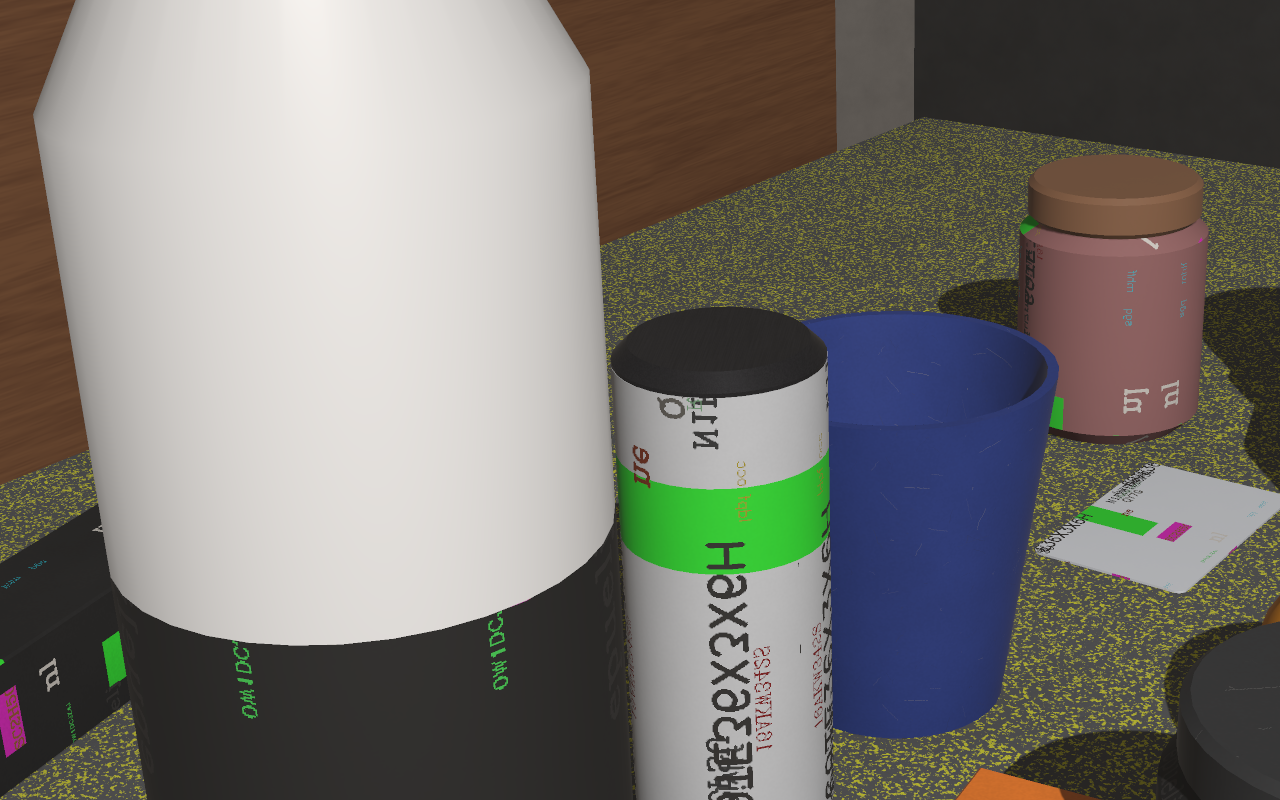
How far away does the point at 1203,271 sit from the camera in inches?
28.70

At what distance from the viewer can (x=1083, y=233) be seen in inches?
28.08

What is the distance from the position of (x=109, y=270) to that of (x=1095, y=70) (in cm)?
188.0

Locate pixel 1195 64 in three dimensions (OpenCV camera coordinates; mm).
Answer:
(555, -335, 1990)

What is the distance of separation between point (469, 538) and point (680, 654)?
0.629 ft

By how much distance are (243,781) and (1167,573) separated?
15.70 inches

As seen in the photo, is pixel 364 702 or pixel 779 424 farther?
pixel 779 424

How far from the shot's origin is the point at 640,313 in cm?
90.2

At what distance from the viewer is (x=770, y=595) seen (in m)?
0.484

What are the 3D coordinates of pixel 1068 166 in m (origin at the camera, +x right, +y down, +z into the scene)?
(0.161, -0.088, 0.747)

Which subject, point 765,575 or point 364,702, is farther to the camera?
point 765,575

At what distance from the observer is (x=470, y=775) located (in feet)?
1.058

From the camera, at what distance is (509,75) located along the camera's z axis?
0.295 m

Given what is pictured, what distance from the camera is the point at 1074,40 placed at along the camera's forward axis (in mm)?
2069

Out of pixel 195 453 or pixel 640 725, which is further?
pixel 640 725

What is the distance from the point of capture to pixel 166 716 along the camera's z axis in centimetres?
32.7

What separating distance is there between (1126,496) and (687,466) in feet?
0.914
